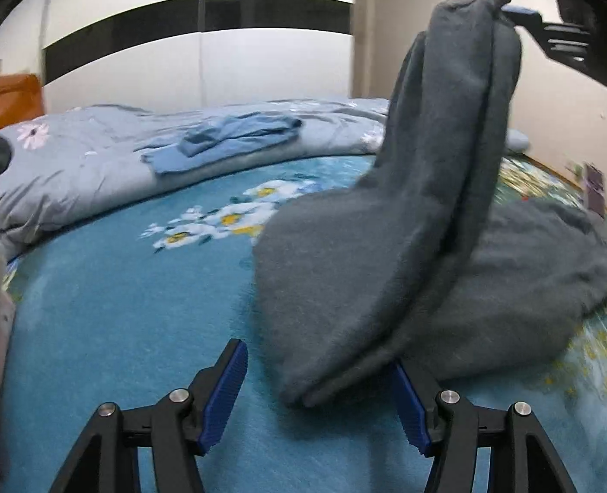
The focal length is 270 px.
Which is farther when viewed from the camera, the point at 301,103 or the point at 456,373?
the point at 301,103

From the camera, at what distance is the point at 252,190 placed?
13.99 inches

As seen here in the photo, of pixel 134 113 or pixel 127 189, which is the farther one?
pixel 134 113

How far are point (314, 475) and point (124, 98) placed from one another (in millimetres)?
1798

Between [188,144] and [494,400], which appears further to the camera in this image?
[188,144]

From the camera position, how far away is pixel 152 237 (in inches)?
10.71

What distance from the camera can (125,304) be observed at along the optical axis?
0.186 m

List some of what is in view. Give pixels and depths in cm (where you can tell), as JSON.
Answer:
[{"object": "grey sweater", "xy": [393, 271]}, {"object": "teal flowered blanket", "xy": [112, 314], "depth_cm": 17.7}, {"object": "rolled-up pale blue quilt", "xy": [90, 163]}, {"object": "crumpled blue shirt", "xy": [229, 143], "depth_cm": 41.2}]

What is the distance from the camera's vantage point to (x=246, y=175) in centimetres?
40.3

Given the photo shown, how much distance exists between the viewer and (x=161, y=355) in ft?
0.490

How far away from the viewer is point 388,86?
2.644 meters

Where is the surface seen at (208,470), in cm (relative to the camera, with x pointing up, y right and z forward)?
(-11.0, -4.9, 9.1)

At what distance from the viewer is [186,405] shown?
0.065m

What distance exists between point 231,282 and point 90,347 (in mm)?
134

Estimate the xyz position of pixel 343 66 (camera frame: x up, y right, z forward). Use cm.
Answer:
(130.2, 26.8, 157.9)

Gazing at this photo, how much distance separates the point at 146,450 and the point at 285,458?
80 millimetres

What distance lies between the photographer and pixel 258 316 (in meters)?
0.178

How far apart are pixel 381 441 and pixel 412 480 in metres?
0.028
